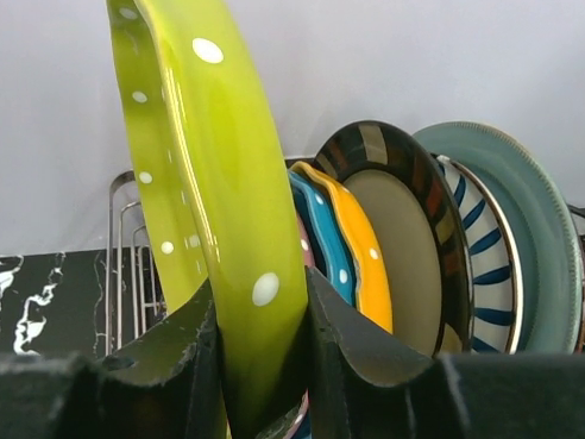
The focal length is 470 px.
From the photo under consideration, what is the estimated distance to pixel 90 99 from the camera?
0.318m

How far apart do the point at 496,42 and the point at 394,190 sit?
0.158m

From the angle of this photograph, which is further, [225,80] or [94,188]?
[94,188]

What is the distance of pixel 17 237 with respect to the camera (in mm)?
414

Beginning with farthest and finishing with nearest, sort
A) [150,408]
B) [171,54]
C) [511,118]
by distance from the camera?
[511,118] → [171,54] → [150,408]

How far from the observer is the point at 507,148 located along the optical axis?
11.50 inches

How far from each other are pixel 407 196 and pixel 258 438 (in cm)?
20.1

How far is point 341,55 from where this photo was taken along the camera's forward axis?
0.335 metres

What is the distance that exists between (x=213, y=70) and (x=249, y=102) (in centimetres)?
1.0

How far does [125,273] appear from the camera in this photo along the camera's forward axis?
17.34 inches

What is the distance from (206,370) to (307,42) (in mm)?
282

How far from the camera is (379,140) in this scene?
0.303 m

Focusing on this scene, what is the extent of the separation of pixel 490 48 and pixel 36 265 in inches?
17.24

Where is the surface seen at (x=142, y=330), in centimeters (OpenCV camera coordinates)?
(-13.3, 9.8, 40.6)

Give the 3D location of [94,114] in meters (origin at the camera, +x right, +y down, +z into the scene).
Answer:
(-0.143, -0.075, 0.328)

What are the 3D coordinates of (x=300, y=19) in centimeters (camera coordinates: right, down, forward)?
(0.5, -13.2, 30.6)

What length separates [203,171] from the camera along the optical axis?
9.6 cm

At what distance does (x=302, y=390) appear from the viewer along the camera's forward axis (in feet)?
0.390

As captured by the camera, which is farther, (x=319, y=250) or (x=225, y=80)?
(x=319, y=250)

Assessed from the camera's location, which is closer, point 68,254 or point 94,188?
point 94,188

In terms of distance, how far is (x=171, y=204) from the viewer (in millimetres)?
220

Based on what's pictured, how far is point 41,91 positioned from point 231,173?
0.268 m

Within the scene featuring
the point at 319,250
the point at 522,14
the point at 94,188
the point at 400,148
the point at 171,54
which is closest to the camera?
the point at 171,54
